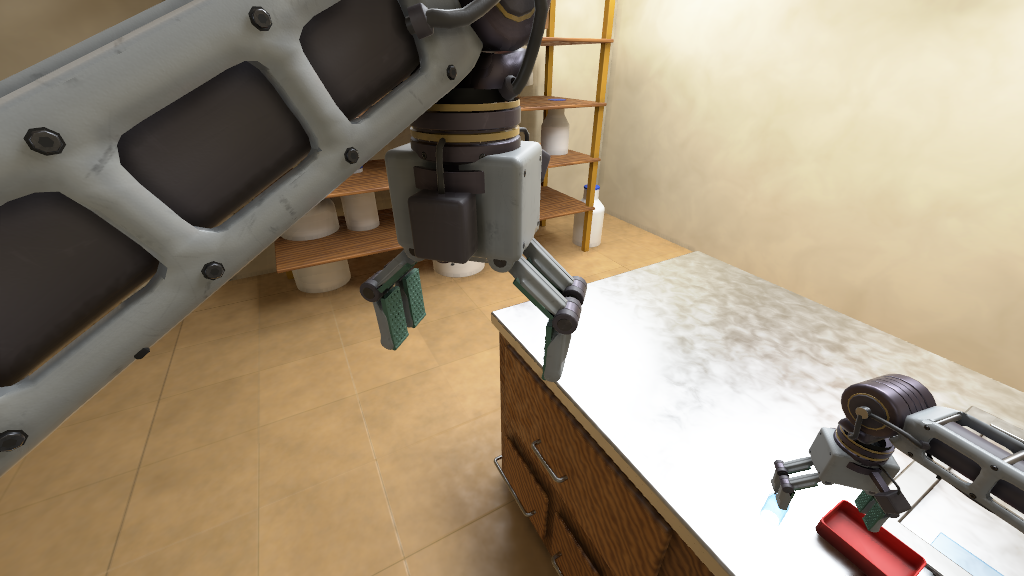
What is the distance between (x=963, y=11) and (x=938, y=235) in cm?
121.6

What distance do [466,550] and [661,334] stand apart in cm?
114.3

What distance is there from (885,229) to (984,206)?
44.7 cm

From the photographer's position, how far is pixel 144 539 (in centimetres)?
159.8

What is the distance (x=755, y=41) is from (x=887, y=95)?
3.345 ft

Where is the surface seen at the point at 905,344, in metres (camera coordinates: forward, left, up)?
(1.252, -1.248, -0.179)

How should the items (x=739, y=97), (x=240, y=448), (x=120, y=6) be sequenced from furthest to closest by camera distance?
(x=739, y=97), (x=120, y=6), (x=240, y=448)

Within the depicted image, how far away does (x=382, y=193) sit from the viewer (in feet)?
12.387

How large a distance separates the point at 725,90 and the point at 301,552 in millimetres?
4174

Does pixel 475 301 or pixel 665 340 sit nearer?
pixel 665 340

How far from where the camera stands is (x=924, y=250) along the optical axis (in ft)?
8.160

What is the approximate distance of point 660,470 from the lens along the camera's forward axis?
0.867 metres

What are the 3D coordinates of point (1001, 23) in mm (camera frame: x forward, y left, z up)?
(2025, -2511, 1357)

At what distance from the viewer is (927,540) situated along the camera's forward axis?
0.740m

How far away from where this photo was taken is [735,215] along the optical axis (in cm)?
352.0

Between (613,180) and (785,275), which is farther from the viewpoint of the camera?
(613,180)

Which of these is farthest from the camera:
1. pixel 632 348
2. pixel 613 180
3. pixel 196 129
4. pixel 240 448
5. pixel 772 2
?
pixel 613 180

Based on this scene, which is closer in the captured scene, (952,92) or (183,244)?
(183,244)

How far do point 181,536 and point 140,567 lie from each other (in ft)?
0.445

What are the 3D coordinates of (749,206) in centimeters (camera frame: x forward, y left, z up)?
(339.1, -204.0, 70.0)

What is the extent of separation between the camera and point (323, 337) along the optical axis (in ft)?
9.065

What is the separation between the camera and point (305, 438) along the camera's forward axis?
6.643 feet

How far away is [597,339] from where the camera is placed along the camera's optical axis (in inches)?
50.15
